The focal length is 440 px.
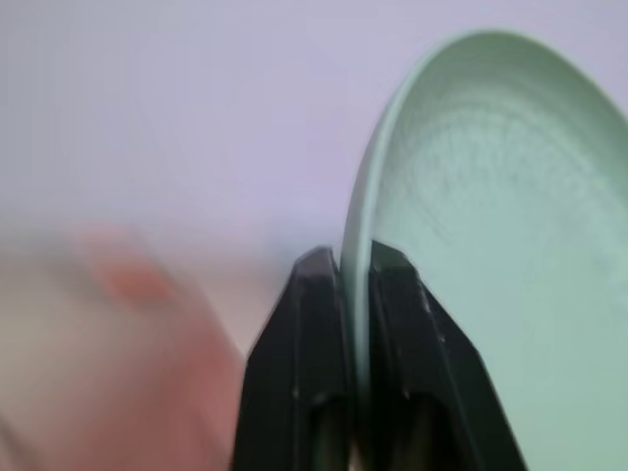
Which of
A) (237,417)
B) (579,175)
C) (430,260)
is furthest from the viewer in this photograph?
(579,175)

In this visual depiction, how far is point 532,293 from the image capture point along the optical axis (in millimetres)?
149

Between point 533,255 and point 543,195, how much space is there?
0.088ft

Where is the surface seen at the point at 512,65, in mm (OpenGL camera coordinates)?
(69, 59, -153)

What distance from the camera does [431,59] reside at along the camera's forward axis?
0.415 ft

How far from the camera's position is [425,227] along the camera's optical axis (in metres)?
0.13

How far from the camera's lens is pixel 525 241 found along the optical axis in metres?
0.15

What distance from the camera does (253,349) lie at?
0.217 ft

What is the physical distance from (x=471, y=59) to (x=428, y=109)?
0.086ft

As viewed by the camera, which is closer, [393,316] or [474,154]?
[393,316]

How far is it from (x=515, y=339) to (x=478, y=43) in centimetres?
9.4

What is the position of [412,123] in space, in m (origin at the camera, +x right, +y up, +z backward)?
(0.029, 0.033, -0.129)

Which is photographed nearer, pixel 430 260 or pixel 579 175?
pixel 430 260

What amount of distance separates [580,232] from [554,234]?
0.02 m

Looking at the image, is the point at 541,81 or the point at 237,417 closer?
the point at 237,417

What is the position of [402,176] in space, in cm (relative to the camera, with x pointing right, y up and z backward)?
(2.5, 1.7, -12.7)

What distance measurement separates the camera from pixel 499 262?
0.14 m

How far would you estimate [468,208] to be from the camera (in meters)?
0.14

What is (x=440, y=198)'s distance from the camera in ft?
0.44

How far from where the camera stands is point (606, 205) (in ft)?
0.61

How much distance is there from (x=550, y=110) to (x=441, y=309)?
0.449 feet

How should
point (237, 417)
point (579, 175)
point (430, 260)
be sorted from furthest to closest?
point (579, 175) → point (430, 260) → point (237, 417)

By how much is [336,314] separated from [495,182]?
0.11 metres
